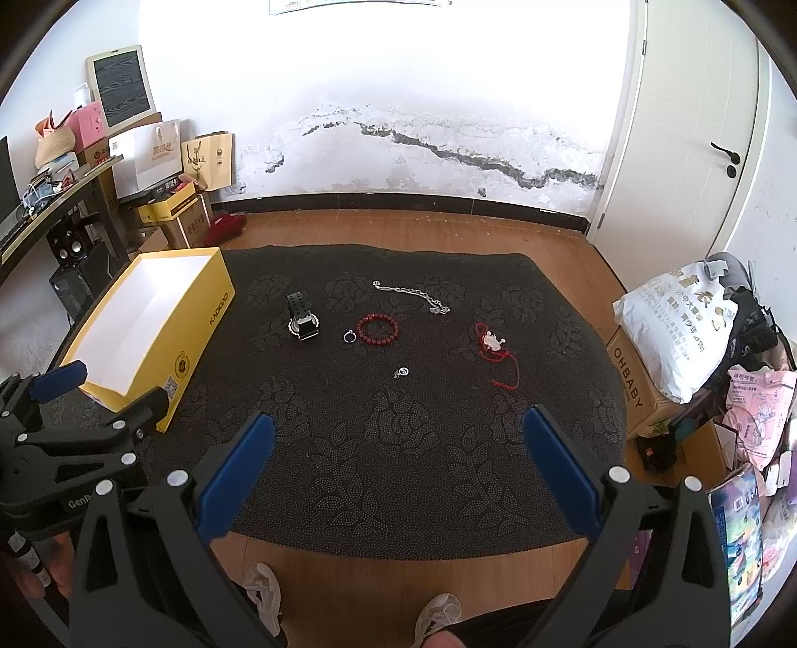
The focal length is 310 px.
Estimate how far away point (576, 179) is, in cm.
147.6
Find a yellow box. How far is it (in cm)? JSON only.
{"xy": [148, 334], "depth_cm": 44.4}
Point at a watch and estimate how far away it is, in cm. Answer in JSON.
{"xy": [303, 325], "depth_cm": 42.9}
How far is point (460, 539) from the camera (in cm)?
27.5
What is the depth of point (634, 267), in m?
1.252
